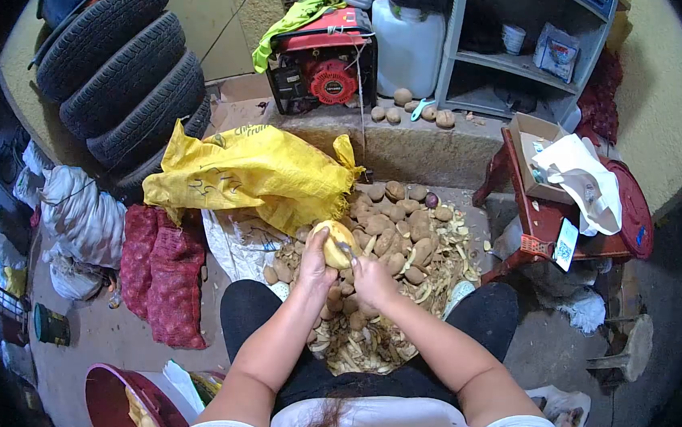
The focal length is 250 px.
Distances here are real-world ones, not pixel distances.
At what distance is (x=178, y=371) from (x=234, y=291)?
397 millimetres

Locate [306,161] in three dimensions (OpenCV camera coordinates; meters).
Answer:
(-0.098, -0.145, 0.686)

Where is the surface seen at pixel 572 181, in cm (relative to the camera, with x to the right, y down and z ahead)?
(62.7, -8.2, 44.5)

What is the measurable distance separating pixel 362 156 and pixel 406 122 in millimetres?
218

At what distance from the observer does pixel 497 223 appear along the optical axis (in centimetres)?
92.2

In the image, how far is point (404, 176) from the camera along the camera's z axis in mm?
1027

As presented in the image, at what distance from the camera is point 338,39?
58.1 centimetres

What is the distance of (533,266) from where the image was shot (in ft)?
2.372

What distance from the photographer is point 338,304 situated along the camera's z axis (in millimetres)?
757

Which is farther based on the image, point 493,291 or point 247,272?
point 247,272

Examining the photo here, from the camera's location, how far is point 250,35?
0.928m

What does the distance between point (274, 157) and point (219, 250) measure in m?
0.396

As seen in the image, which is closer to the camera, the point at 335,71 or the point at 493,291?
the point at 493,291

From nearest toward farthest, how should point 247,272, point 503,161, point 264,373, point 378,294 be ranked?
point 264,373 < point 378,294 < point 503,161 < point 247,272

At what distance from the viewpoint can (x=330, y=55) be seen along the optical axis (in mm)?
688

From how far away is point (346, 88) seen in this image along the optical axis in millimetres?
766

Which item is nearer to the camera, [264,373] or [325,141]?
[264,373]

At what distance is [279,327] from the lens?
35.2 cm

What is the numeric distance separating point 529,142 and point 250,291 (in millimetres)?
880

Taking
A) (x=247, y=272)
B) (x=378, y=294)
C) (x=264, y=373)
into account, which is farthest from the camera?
(x=247, y=272)

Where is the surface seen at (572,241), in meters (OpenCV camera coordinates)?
(0.621, 0.083, 0.443)

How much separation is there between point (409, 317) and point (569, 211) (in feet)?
1.856

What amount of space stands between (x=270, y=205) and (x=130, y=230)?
2.591 ft
